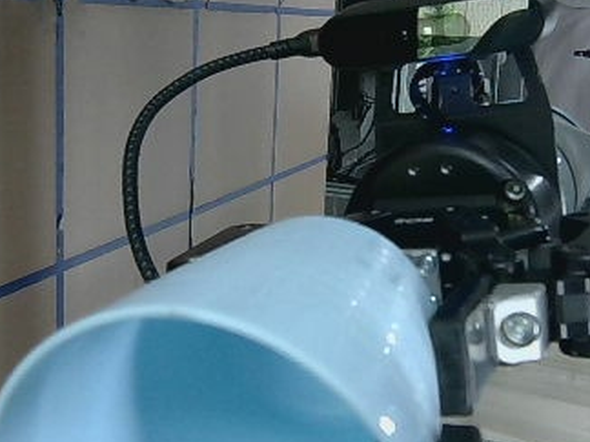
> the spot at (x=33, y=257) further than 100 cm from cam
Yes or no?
no
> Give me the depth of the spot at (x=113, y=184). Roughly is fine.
about 84 cm
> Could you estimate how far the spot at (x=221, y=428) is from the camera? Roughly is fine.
about 21 cm
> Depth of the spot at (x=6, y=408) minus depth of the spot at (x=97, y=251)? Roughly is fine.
about -68 cm
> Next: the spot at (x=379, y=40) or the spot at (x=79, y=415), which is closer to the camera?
the spot at (x=79, y=415)
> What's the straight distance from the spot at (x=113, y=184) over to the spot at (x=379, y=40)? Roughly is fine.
about 57 cm
